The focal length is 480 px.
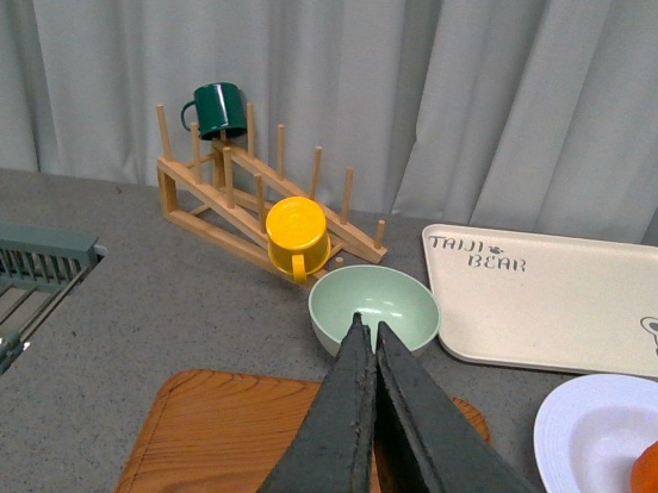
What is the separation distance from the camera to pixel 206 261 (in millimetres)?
625

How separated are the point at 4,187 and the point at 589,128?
896mm

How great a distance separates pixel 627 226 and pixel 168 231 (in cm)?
69.9

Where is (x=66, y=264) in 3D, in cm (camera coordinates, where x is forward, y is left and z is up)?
(62.0, 34.9, -2.5)

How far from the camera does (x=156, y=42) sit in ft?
2.173

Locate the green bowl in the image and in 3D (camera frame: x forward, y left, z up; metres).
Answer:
[411, 305], at (0.526, -0.091, -0.065)

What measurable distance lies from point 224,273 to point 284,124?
0.247 m

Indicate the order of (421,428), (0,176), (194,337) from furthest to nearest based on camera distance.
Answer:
(0,176), (194,337), (421,428)

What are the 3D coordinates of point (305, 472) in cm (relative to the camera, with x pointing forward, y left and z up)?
(6.1, 0.3, -2.9)

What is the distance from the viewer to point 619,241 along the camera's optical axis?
75.9cm

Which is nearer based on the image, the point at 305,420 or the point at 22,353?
the point at 305,420

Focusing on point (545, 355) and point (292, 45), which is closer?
point (545, 355)

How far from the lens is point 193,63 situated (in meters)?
0.673

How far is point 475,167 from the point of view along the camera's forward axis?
725 millimetres

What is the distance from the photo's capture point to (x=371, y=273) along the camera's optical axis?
1.783 ft

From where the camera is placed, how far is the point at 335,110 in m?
0.687

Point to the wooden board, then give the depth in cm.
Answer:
[225,445], 38.9 cm

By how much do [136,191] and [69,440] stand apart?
47.7 cm

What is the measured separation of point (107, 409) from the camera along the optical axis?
418 millimetres
